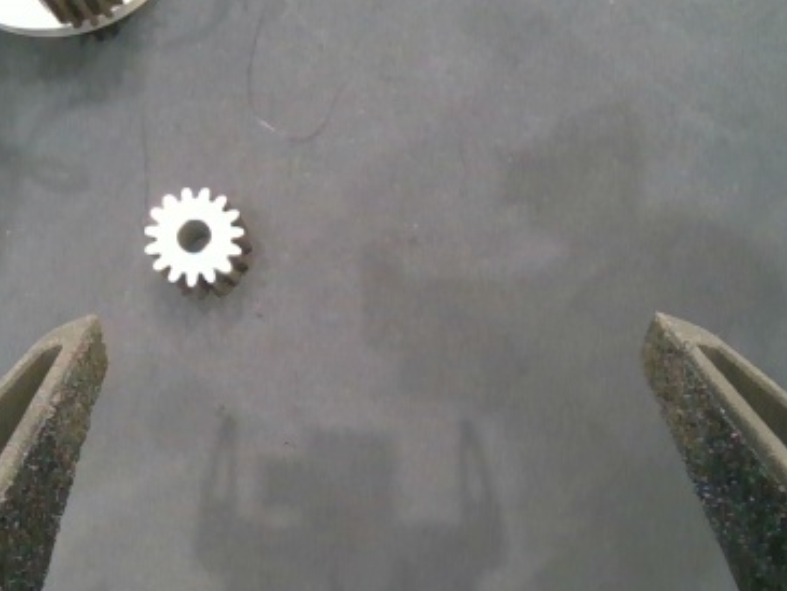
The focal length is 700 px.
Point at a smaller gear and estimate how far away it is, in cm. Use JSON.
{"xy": [201, 246], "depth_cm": 30.6}
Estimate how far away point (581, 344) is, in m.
0.307
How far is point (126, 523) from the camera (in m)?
0.314
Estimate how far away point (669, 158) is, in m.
0.311
